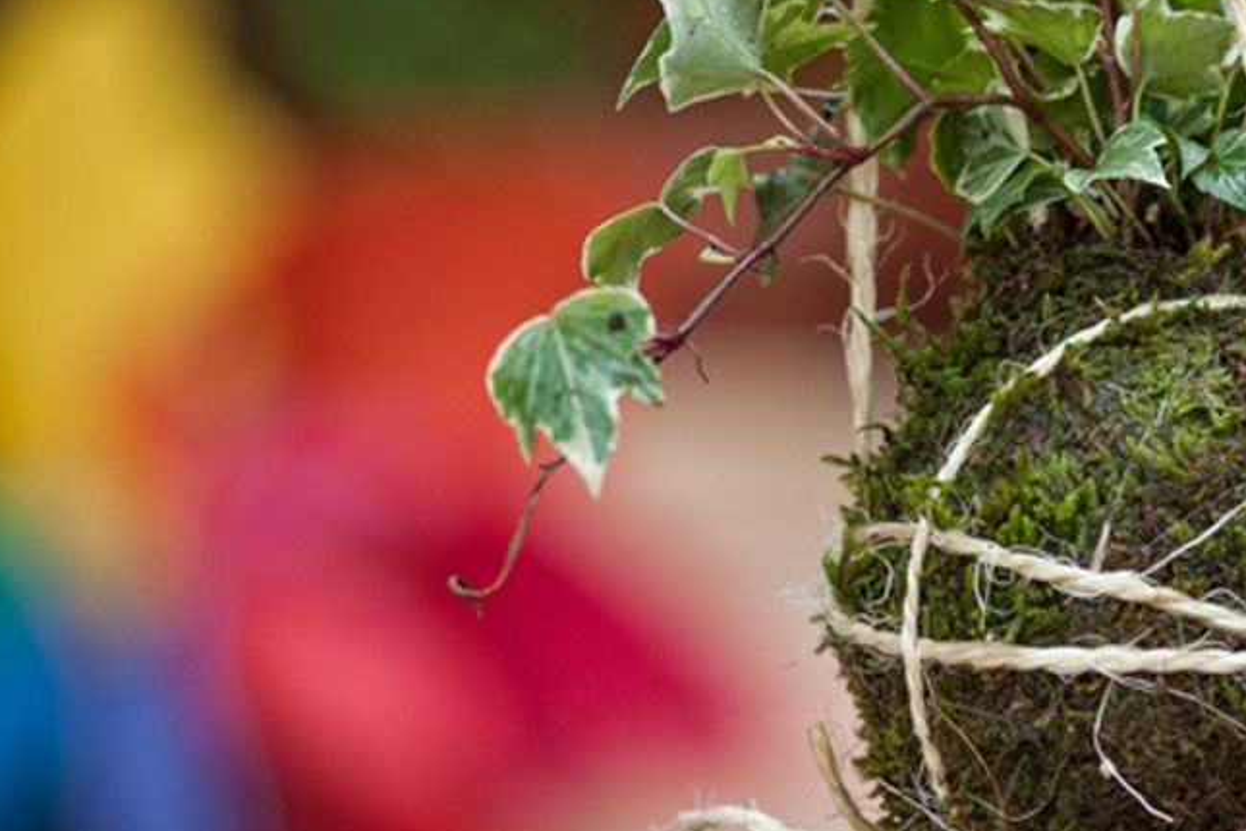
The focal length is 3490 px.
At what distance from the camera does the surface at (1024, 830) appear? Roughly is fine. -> roughly 56 centimetres
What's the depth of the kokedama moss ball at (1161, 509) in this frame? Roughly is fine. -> roughly 55 centimetres
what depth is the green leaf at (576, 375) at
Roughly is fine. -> roughly 54 centimetres
